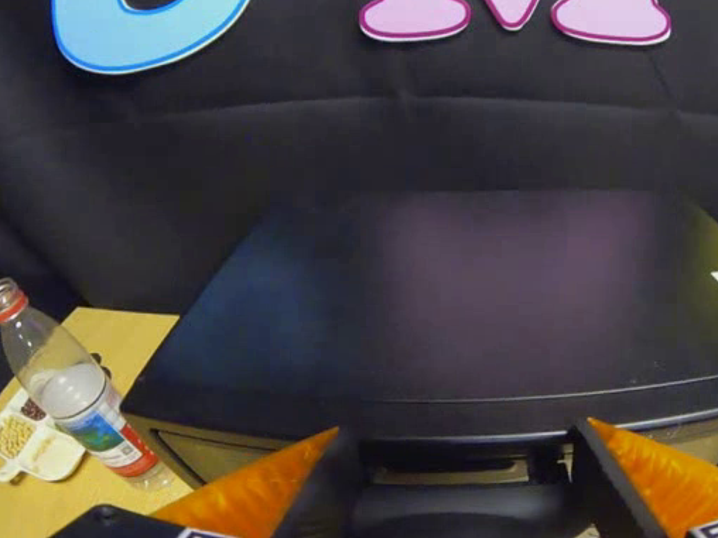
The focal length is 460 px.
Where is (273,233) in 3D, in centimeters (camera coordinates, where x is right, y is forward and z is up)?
(-5.5, 29.0, 2.5)

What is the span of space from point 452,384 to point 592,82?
452mm

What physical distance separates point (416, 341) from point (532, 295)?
0.061 metres

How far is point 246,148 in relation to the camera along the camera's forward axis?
499 mm

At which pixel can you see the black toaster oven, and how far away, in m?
(488, 318), 0.194 m

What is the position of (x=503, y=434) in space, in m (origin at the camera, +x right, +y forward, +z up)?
(0.045, 0.140, -0.064)

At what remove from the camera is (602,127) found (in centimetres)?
45.8

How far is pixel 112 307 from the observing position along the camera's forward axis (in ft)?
2.064

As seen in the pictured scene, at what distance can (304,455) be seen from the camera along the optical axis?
5.20 inches

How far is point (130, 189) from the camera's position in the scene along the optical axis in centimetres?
53.0

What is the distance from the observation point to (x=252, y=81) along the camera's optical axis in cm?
45.6

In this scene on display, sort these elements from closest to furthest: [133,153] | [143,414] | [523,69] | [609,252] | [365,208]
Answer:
[143,414]
[609,252]
[365,208]
[523,69]
[133,153]

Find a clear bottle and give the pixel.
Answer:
(68, 386)

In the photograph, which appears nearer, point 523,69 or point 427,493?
point 427,493

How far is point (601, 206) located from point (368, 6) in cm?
33.5

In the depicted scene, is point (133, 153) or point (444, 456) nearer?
point (444, 456)

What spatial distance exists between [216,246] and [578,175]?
0.456m

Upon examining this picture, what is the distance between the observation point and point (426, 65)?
0.439 meters

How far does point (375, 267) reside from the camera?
24.2cm
